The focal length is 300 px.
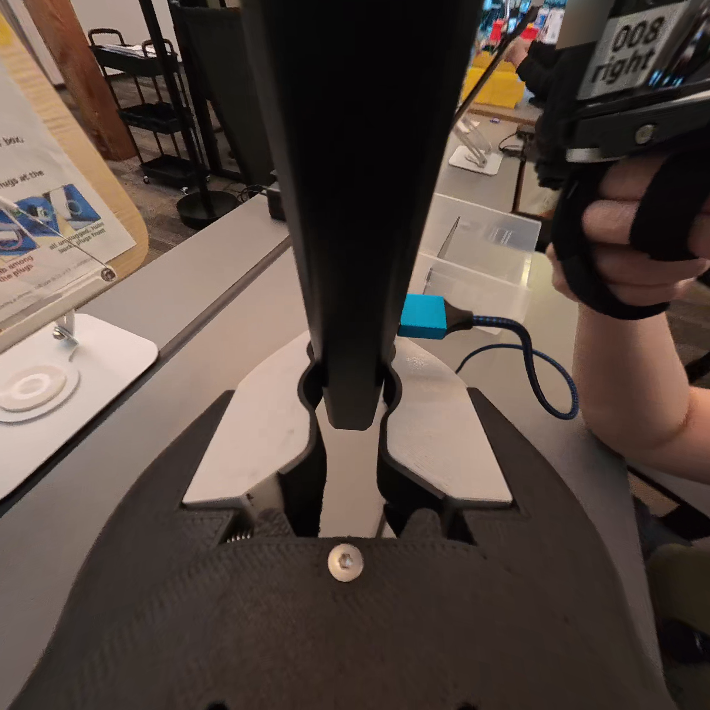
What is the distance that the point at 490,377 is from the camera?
42.3cm

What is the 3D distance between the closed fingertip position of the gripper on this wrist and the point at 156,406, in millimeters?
323

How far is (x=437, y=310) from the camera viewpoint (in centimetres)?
9.4

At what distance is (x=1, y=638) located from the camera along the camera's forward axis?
226mm

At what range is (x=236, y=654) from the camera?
0.133 ft

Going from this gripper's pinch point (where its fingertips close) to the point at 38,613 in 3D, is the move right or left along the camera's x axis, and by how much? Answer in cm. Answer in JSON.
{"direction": "left", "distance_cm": 25.1}

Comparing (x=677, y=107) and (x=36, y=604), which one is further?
(x=36, y=604)

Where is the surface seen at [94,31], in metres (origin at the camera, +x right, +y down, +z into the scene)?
(-1.433, -1.779, 1.639)

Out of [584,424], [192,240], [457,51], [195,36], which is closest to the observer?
[457,51]

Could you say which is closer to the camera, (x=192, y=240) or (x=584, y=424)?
(x=584, y=424)

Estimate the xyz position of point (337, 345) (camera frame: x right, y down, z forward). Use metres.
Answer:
(-0.005, -0.003, 0.083)

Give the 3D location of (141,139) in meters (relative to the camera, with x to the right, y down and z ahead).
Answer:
(-1.898, -1.914, 2.643)

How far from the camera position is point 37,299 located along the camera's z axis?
0.248 m

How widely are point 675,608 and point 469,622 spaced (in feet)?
1.665

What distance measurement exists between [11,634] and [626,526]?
0.556m

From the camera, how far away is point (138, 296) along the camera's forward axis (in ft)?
1.525

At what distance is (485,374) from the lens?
0.425 metres

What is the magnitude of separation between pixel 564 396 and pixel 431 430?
0.409m

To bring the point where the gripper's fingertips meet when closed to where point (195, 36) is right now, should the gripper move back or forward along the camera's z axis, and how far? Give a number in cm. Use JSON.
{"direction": "forward", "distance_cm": 49.7}

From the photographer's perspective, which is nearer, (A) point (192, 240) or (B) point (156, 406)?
(B) point (156, 406)

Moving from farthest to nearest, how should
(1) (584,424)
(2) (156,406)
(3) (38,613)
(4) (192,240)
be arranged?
(4) (192,240), (1) (584,424), (2) (156,406), (3) (38,613)

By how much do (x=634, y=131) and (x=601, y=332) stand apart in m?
0.206

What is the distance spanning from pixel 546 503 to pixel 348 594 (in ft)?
0.145

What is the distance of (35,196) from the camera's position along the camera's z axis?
247 millimetres

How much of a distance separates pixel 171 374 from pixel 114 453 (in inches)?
4.15

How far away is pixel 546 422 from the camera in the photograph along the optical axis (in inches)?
14.84

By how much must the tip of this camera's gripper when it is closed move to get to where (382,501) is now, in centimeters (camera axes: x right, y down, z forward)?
(2.9, 16.1, 16.5)
